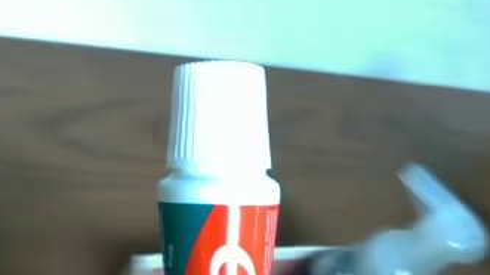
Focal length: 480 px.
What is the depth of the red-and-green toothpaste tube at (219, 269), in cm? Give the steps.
Actual size ~ 1.7 cm
Opposite edges: (165, 269), (270, 269)
Size in the image = 270 - 165 = 105 px
Distance from the camera = focal length * actual size / size in the image = 480 * 1.7 / 105 = 7.8 cm
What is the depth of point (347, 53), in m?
0.573
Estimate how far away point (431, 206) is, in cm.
24.2
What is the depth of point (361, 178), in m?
0.511
